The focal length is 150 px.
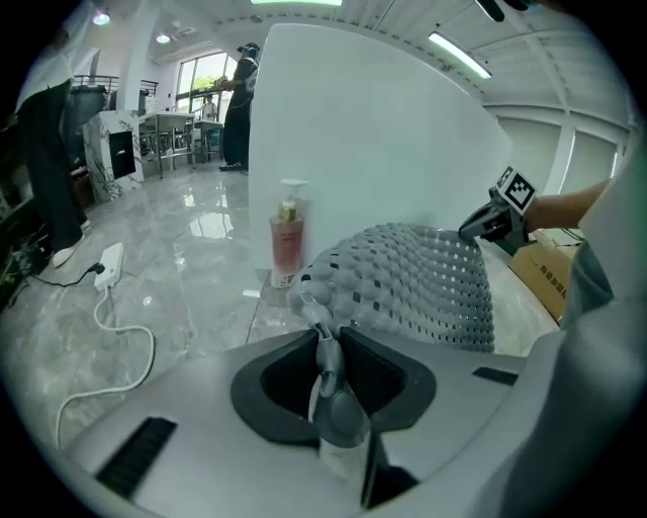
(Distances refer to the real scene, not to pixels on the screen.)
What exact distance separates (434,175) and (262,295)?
1.629 ft

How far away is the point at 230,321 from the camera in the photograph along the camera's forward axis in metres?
0.267

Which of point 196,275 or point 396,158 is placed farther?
point 196,275

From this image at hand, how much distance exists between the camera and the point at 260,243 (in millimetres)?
364

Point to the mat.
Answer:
(414, 283)

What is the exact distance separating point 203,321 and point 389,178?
49.6 centimetres

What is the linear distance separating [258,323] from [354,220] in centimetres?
31.0

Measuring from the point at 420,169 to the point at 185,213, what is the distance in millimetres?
924

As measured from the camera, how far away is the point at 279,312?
31.2 centimetres

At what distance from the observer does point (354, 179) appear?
296 mm

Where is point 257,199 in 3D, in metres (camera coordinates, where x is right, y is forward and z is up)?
(-0.150, 0.307, 0.124)

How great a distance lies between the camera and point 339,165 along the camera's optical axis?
27.8 cm

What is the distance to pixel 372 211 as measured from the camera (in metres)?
0.342

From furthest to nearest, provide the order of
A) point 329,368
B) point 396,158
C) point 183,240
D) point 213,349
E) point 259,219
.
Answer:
1. point 183,240
2. point 259,219
3. point 396,158
4. point 213,349
5. point 329,368

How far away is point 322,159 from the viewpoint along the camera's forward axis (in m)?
0.269

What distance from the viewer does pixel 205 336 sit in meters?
0.227

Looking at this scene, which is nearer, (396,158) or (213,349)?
(213,349)

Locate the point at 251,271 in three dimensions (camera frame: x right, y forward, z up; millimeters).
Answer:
(-201, 387, -42)
